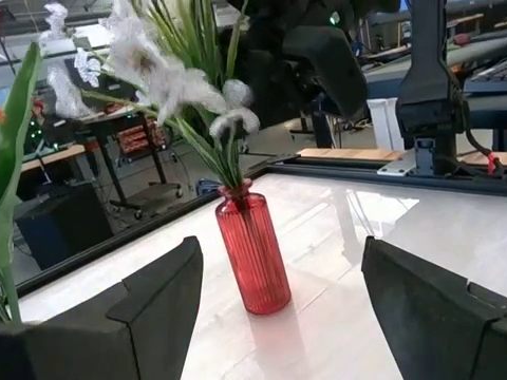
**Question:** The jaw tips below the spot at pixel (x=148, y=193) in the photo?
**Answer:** Yes.

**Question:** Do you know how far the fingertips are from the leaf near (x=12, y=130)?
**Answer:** The leaf near (x=12, y=130) lies roughly 15 cm from the fingertips.

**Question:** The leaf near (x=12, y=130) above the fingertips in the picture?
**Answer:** Yes.

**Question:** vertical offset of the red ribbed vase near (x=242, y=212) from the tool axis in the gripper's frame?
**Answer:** In the gripper's frame, the vertical correction needed to align with the red ribbed vase near (x=242, y=212) is 7 cm down.

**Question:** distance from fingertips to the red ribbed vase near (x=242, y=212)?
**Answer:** Measured from the fingertips, the red ribbed vase near (x=242, y=212) is 21 cm away.

